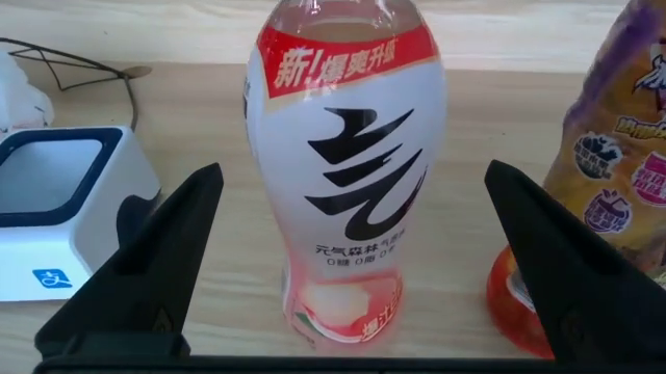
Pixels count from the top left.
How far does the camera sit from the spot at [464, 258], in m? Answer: 0.248 m.
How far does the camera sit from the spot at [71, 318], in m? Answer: 0.066 m.
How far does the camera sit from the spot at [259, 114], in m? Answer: 0.090 m.
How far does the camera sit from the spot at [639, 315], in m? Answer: 0.067 m.
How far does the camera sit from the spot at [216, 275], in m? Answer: 0.242 m.
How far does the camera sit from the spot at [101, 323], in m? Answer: 0.066 m.
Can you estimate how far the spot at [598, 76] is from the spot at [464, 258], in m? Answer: 0.157 m.
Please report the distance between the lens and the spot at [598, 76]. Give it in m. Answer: 0.120 m.
